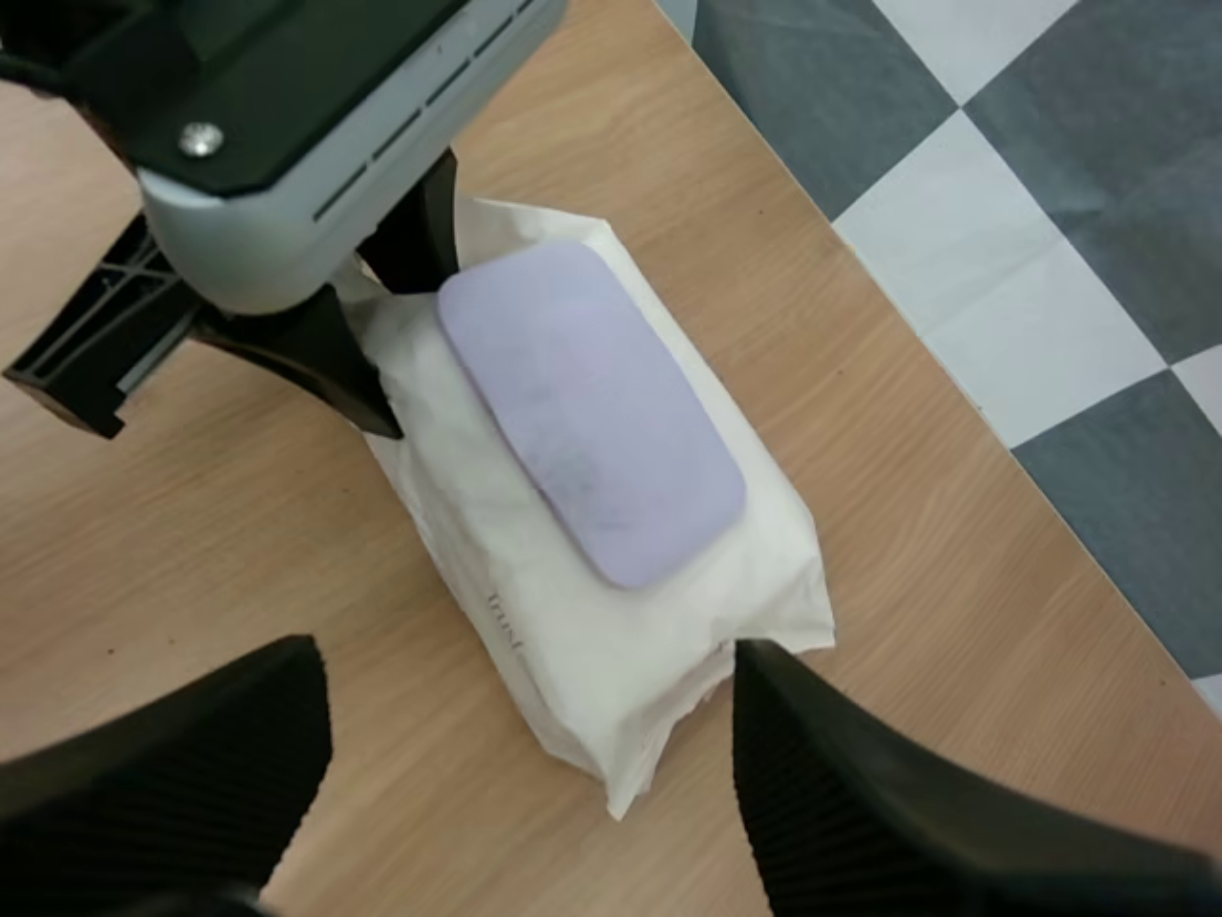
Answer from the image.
**Whats the length of the lid
(A) 6.8cm
(B) 11.1cm**
B

**Work out how far the wet wipes pack is from the camera's viewpoint.
(A) 13.4cm
(B) 8.0cm
(C) 22.3cm**
C

**The lid — depth?
(A) 65.9cm
(B) 38.6cm
(C) 22.6cm
(D) 13.2cm**
C

